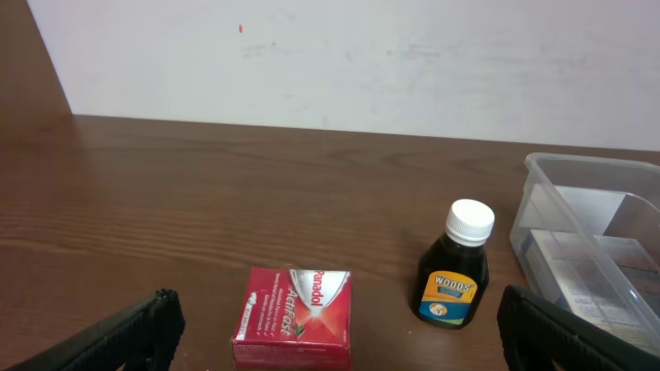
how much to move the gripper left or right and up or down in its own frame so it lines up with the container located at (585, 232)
0.191 metres right; 0.069 metres down
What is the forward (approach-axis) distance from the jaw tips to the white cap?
about 0.126 metres
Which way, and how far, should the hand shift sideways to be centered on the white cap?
0.095 metres right
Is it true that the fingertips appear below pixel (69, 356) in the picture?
no
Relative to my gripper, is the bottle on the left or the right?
right
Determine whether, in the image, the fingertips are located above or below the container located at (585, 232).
below
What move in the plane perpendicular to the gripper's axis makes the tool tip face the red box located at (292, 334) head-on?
0.028 metres left; 0.127 metres down
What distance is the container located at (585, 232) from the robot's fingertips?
about 0.246 metres
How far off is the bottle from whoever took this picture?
about 0.246 metres
